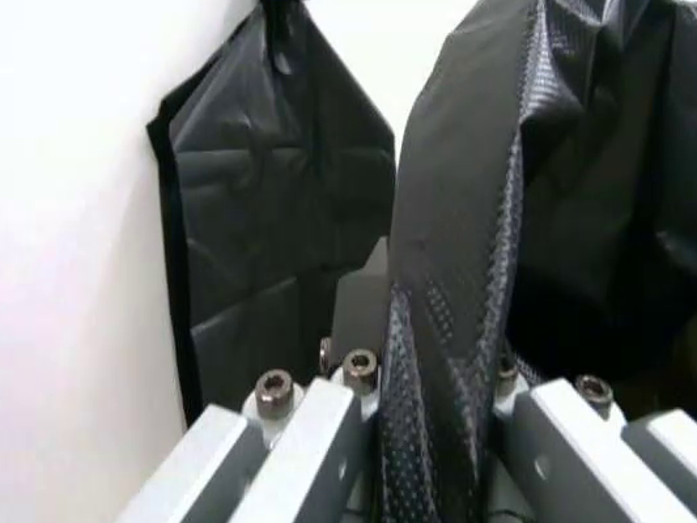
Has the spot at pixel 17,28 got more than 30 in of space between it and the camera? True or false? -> False
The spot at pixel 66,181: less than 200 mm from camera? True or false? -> False
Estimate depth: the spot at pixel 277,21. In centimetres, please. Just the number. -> 47.2
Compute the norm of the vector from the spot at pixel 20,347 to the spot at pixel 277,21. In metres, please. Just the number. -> 0.336
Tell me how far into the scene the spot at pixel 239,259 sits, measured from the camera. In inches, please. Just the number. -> 17.9
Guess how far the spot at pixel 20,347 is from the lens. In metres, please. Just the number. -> 0.357
